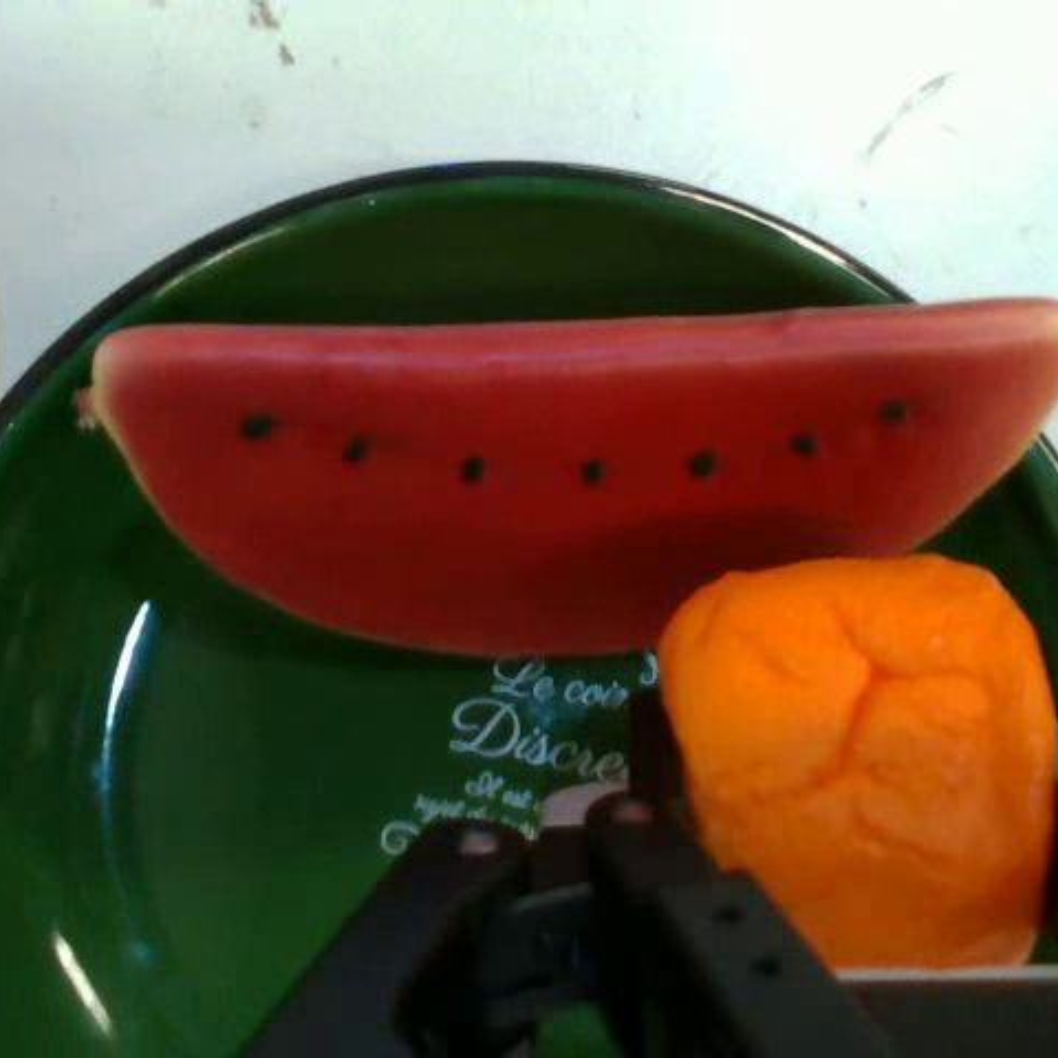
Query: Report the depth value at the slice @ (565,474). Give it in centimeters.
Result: 21.3 centimeters
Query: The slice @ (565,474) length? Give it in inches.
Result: 5.5 inches
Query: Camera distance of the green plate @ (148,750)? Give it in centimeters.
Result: 25.5 centimeters
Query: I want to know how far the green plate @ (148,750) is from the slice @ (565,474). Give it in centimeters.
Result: 10.4 centimeters
